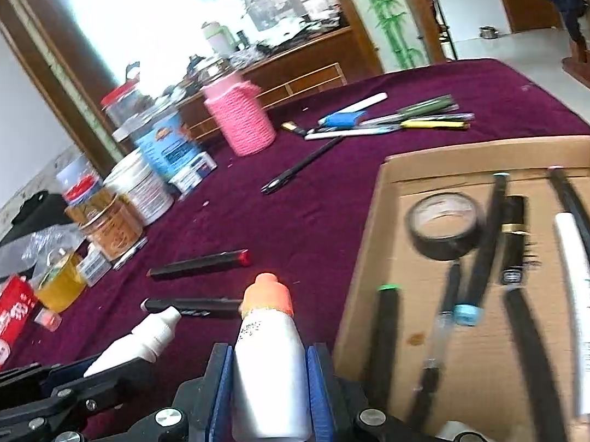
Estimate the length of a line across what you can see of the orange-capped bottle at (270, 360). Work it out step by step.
True size ≈ 2.4 cm
Opposite edges: (234, 360), (305, 360)
Size in the image = 305 - 234 = 71 px
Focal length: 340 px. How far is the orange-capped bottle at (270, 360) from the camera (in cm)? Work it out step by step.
Distance = focal length × true size / size in the image = 340 × 2.4 / 71 = 11.5 cm
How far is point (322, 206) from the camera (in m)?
0.342
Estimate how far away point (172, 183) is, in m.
0.560
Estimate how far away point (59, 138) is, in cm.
153.5
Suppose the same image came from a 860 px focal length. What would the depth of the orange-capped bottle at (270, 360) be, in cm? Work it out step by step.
Distance = focal length × true size / size in the image = 860 × 2.4 / 71 = 29.1 cm
